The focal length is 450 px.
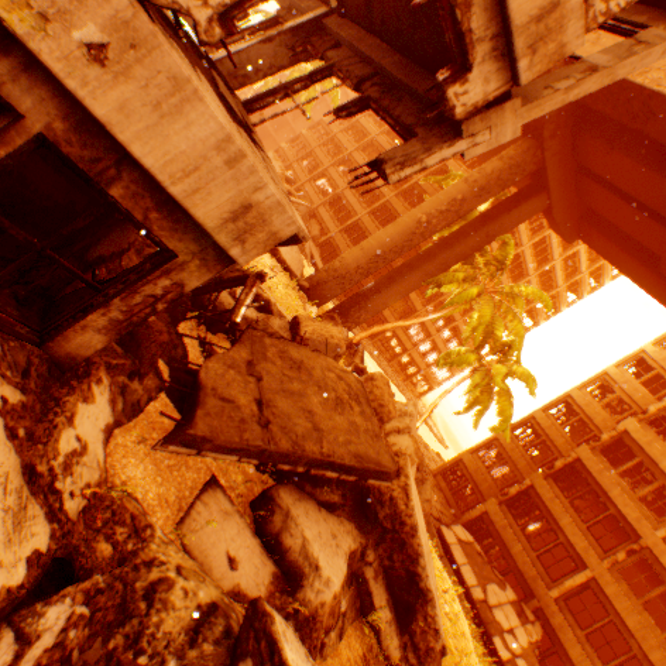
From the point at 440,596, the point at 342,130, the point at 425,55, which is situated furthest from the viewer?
the point at 342,130

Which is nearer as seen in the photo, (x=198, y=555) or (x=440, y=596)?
(x=198, y=555)

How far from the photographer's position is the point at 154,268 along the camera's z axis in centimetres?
416

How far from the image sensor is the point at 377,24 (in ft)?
19.9

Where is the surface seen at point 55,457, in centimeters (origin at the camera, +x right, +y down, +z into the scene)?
(-224, 99, 388)

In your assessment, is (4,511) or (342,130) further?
(342,130)

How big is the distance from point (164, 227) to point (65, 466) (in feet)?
7.06

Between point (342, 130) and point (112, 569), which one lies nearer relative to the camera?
point (112, 569)

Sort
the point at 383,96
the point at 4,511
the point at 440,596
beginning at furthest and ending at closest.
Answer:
1. the point at 440,596
2. the point at 383,96
3. the point at 4,511

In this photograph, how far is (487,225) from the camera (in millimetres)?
23056

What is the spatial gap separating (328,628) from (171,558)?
3208 mm

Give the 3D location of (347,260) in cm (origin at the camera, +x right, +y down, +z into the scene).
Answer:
(77, -367, 2206)

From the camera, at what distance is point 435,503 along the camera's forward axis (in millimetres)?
27827

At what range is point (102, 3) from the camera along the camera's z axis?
8.42ft

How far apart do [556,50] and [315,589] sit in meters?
6.81

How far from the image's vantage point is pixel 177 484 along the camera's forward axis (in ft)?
19.5

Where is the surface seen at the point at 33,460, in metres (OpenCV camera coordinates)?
(-2.30, 0.96, 3.70)

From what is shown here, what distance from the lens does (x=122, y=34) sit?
2.70m

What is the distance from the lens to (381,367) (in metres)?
40.5

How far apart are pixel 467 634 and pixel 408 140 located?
54.8ft

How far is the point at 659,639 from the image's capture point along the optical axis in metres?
20.8

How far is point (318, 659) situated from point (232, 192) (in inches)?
246

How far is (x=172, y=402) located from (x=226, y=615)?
9.91 feet
